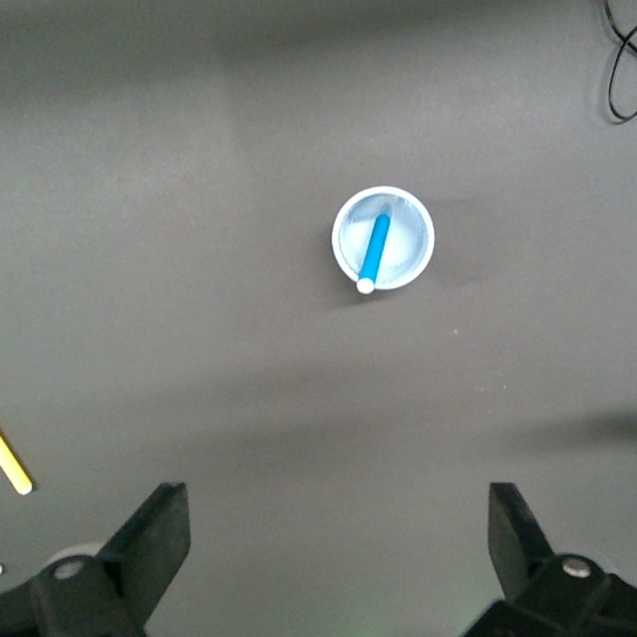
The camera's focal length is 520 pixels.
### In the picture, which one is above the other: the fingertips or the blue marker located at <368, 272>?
The blue marker located at <368, 272> appears above the fingertips in the picture.

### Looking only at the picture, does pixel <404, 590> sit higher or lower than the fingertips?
In the picture, pixel <404, 590> appears lower than the fingertips.

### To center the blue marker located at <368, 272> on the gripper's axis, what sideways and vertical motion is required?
Move 19 mm to the right and 68 mm up to align with the blue marker located at <368, 272>.

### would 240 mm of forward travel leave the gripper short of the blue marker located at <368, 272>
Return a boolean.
True

